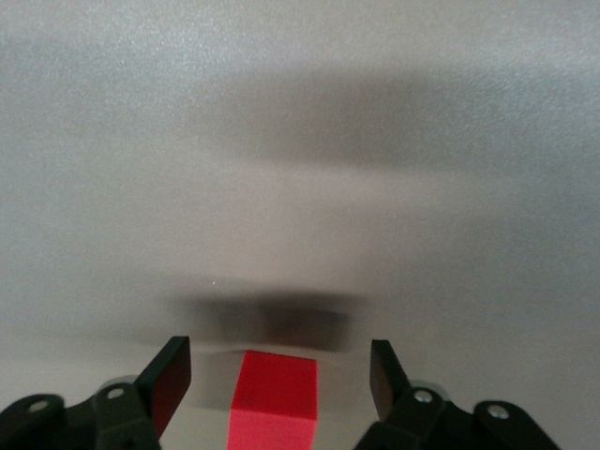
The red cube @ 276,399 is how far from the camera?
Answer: 15.0 centimeters.
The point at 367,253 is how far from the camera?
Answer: 15.4 centimeters.
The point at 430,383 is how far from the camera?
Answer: 17.7 centimeters.
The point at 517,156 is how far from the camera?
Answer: 13.6 centimeters.
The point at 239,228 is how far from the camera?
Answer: 15.2 centimeters.
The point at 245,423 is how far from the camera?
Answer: 14.5 centimeters.
